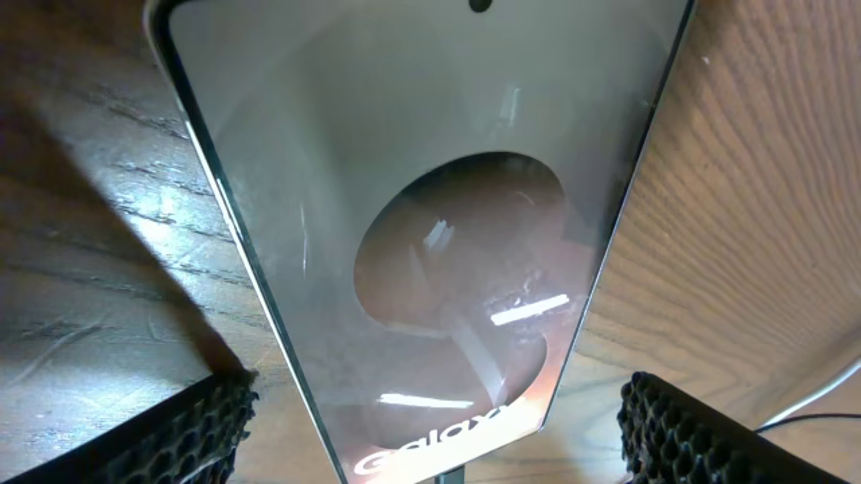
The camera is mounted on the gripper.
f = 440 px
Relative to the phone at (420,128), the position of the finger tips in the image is lower.
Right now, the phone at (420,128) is 6 centimeters from the gripper tips.
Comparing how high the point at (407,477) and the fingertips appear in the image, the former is lower.
